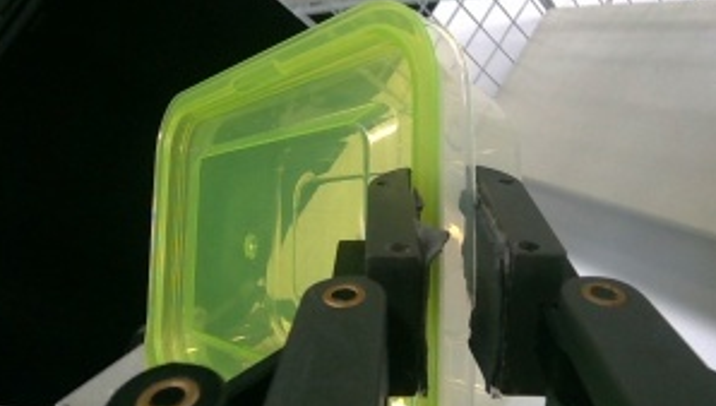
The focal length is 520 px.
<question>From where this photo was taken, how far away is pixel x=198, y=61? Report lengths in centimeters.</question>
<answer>112.6 cm</answer>
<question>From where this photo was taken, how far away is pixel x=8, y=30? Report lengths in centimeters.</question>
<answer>96.2 cm</answer>
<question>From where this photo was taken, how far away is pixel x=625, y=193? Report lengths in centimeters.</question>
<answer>29.6 cm</answer>
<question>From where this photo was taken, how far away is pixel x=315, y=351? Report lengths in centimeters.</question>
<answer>6.2 cm</answer>
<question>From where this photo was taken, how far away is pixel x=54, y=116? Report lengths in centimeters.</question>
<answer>104.6 cm</answer>
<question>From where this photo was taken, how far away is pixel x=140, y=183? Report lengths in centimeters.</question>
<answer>116.1 cm</answer>
